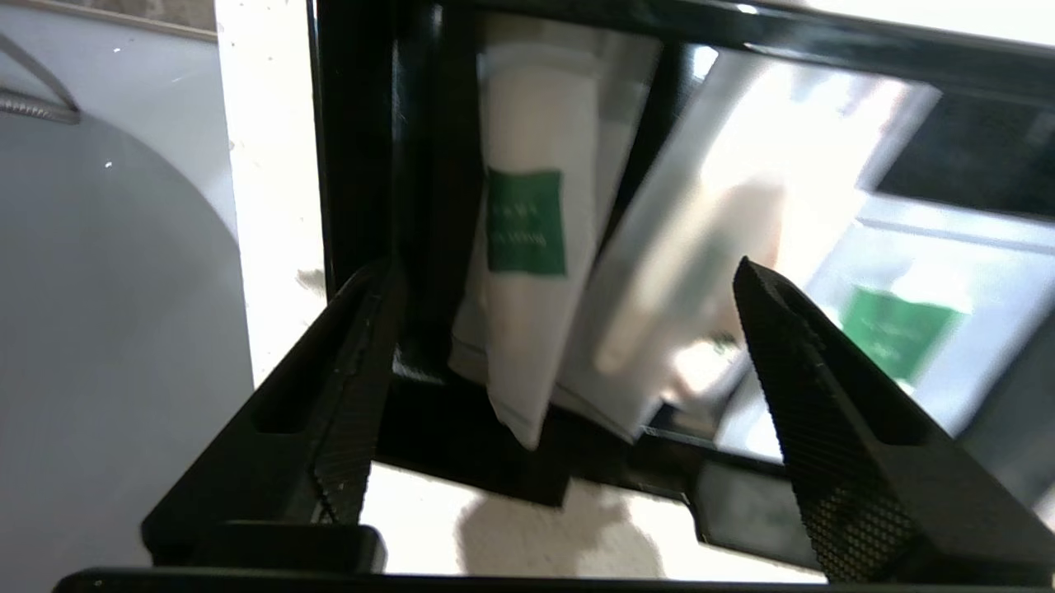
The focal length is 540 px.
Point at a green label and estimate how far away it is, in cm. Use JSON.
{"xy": [525, 229], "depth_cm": 15.1}
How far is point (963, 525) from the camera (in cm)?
6.6
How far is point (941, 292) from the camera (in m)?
0.148
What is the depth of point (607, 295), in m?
0.171
